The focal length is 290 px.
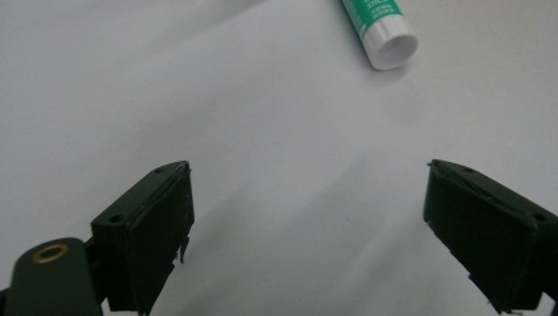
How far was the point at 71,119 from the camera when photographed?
141mm

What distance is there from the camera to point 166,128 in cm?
14.0

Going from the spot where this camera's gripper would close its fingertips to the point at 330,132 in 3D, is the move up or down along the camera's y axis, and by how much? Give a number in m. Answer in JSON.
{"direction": "up", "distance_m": 0.020}

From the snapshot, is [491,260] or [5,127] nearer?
[491,260]

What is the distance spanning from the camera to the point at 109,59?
16.0 centimetres

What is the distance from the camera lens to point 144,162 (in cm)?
13.1

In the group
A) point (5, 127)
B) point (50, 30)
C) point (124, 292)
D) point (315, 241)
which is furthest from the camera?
point (50, 30)

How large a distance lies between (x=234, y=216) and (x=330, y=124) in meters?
0.065

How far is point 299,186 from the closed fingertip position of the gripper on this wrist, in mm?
15

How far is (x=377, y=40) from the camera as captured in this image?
146 millimetres

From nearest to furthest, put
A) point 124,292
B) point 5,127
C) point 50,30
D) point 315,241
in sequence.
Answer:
point 124,292, point 315,241, point 5,127, point 50,30

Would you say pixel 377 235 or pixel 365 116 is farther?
pixel 365 116

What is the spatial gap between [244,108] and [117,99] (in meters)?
0.066

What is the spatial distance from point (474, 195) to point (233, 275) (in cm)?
8.5

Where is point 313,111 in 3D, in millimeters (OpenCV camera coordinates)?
(18, -24, 147)

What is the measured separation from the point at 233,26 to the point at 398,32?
96 mm

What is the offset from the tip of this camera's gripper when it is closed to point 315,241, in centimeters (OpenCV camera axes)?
(0.5, 2.7, 0.3)

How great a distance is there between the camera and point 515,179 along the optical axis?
132 mm

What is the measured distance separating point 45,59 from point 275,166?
145 mm

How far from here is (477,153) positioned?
0.138 meters

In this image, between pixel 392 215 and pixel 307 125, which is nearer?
pixel 392 215

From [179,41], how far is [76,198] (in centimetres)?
10.2

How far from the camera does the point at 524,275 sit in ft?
0.201

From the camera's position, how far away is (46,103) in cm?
14.5

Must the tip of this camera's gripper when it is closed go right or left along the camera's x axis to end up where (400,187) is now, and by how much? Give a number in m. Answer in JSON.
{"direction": "right", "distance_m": 0.045}

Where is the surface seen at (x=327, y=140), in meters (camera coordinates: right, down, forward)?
(0.023, -0.009, 0.139)

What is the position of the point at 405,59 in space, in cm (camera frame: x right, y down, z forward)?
(7.0, -5.4, 15.7)
